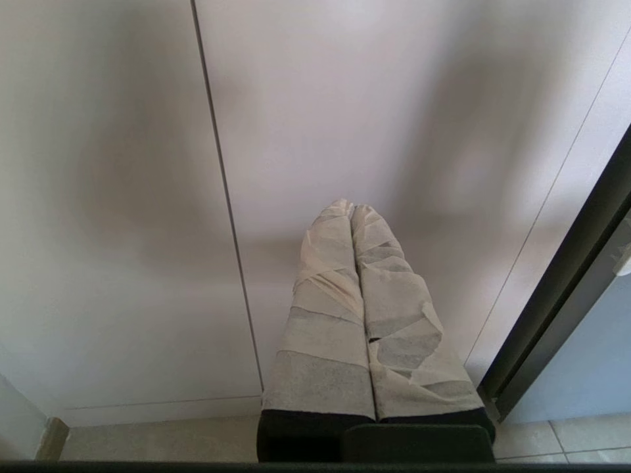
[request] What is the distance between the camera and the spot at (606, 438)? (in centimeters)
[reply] 107.5 cm
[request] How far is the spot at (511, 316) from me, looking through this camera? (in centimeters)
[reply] 88.8 cm
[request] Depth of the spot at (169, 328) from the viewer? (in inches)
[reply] 31.5 in
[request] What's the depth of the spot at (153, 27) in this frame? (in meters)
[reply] 0.421 m
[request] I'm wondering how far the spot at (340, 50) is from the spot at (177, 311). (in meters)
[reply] 0.527 m
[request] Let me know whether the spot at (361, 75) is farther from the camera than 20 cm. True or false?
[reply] True
